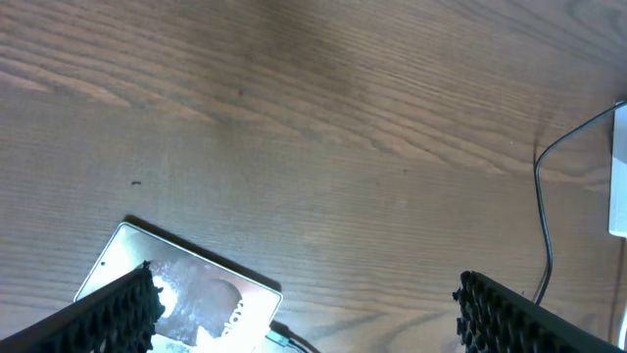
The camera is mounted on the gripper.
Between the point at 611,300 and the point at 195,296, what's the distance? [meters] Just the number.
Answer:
0.591
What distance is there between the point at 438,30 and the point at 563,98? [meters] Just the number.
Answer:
0.228
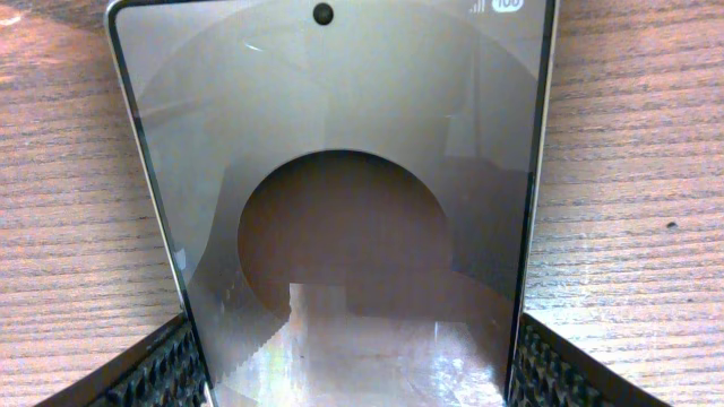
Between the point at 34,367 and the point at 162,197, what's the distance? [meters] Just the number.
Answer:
0.077
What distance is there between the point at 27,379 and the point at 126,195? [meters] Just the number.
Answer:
0.070
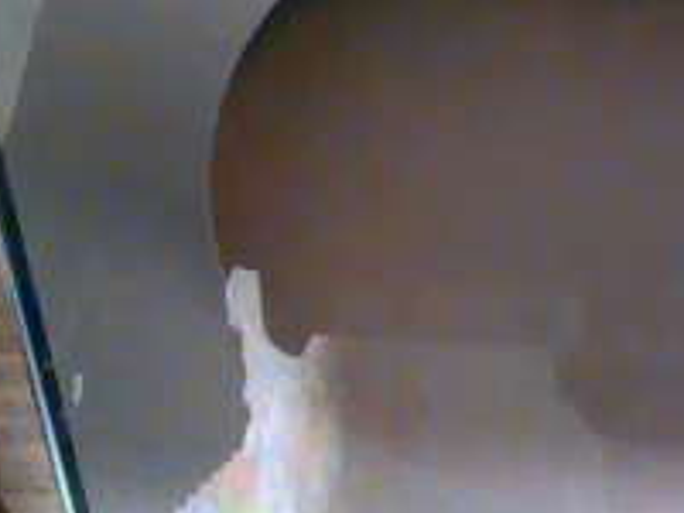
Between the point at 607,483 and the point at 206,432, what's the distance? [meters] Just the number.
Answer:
0.033
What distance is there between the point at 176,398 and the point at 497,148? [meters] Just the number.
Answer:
0.034
